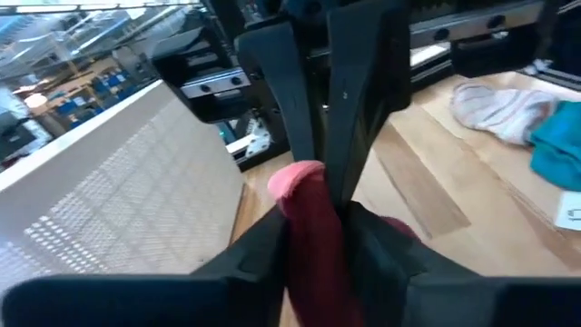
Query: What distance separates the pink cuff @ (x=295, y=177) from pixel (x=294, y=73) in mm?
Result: 46 millimetres
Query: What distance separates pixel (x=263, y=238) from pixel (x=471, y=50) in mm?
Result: 133 millimetres
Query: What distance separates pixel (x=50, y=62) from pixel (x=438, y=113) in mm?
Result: 5303 millimetres
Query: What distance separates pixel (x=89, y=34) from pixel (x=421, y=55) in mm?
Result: 5109 millimetres
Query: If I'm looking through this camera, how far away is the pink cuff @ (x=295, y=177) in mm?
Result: 91 millimetres
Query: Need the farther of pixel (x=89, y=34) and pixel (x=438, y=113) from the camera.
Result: pixel (x=89, y=34)
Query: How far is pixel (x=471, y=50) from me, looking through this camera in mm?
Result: 137 millimetres
